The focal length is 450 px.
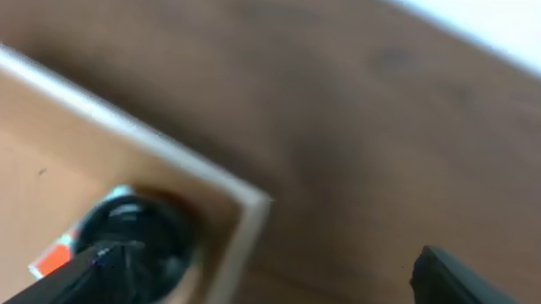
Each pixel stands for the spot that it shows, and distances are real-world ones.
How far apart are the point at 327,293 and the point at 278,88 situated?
0.517 ft

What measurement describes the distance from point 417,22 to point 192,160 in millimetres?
330

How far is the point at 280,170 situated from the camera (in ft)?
1.09

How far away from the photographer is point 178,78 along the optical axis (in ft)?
1.09

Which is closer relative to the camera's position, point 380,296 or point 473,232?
point 380,296

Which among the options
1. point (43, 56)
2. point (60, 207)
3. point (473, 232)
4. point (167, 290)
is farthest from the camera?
point (473, 232)

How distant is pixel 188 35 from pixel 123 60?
57 millimetres

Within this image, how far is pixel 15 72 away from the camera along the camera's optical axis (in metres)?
0.19

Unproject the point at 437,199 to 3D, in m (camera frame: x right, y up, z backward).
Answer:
(0.136, -0.038, -0.373)

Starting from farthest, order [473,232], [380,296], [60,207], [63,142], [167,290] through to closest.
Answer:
[473,232] > [380,296] > [60,207] > [63,142] > [167,290]

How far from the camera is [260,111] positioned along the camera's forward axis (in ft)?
1.14

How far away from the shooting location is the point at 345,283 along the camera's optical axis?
0.32 meters

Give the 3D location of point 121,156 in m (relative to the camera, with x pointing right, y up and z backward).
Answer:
(-0.074, -0.002, -0.223)

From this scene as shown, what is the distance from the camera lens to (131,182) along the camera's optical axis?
0.813 ft

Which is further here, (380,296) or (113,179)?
(380,296)

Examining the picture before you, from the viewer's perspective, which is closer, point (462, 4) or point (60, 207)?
point (60, 207)

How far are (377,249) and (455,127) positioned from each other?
150 millimetres

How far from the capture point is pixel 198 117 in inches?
12.85

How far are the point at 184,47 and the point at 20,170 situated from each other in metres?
0.14

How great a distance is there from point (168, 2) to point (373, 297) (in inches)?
10.67

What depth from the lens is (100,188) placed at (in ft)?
0.91

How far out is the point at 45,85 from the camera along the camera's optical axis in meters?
0.20

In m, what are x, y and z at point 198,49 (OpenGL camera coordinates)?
(-0.057, 0.081, -0.347)
